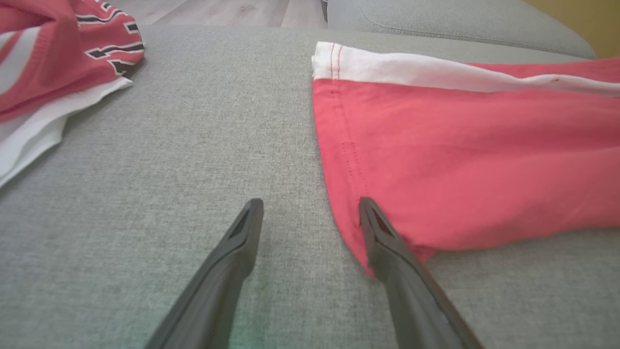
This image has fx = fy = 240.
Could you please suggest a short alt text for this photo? Gripper over fabric on a grey surface
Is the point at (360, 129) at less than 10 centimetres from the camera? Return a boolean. false
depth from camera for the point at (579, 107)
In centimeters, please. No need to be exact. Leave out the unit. 14
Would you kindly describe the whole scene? Two dark gripper fingers reach in from the bottom of the view over a grey, fabric-covered surface. A piece of red cloth with a white band along its edge lies on the right, with one finger at its lower corner. More red and white cloth, with some black striping, lies at the upper left.
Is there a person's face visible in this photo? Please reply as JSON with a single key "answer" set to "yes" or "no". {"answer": "no"}
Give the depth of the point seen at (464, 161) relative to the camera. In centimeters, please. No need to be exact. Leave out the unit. 13
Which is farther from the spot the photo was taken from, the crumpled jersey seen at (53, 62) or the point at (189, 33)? point at (189, 33)
